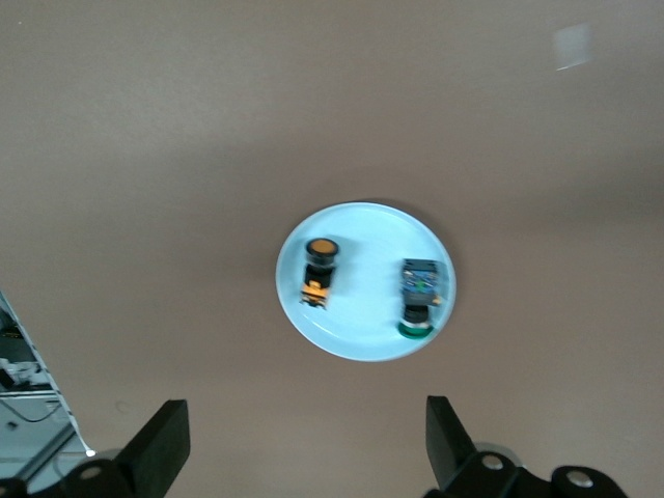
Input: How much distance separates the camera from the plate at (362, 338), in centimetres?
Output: 46.6 centimetres.
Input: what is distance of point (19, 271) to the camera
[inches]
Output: 20.1 inches.
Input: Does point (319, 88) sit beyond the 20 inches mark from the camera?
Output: Nope.
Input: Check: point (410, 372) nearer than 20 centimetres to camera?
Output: Nope.
